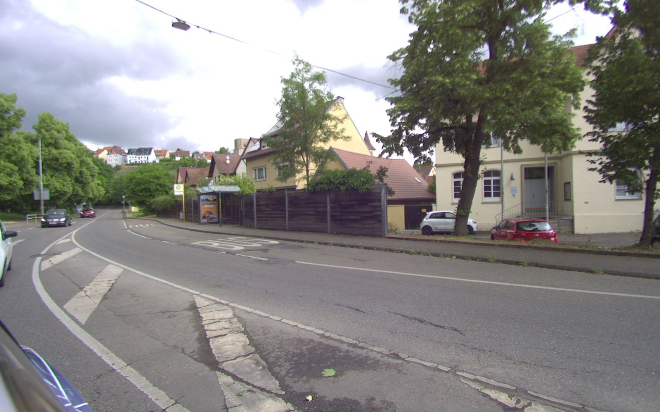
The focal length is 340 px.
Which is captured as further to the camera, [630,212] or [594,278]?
[630,212]

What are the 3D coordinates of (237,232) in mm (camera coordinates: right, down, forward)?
(-4642, 1439, 18147)

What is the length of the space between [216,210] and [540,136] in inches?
856

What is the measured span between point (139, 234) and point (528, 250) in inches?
839

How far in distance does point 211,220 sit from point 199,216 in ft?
3.16

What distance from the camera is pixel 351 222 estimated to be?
47.5 feet

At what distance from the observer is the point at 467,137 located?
13922mm

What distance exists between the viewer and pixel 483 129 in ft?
42.8

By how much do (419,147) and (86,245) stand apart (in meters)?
15.6

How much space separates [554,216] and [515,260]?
14957mm

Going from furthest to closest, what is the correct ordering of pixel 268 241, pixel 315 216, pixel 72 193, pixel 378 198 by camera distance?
pixel 72 193 → pixel 315 216 → pixel 268 241 → pixel 378 198

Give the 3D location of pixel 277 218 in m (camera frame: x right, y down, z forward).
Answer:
(-2.52, 0.69, 18.19)

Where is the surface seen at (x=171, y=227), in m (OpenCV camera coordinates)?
(-12.10, 1.73, 27.07)

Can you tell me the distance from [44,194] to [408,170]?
45113 mm

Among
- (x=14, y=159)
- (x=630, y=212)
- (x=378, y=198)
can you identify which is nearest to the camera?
(x=378, y=198)

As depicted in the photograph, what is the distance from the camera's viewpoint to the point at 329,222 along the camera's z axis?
606 inches

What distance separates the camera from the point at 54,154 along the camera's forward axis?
47.8 m

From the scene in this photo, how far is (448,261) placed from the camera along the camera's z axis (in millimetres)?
8661

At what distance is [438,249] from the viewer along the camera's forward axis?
10053 mm

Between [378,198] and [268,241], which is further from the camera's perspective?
[268,241]

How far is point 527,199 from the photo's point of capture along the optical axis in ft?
76.9

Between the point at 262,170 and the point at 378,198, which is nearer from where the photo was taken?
the point at 378,198

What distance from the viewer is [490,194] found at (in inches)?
1133
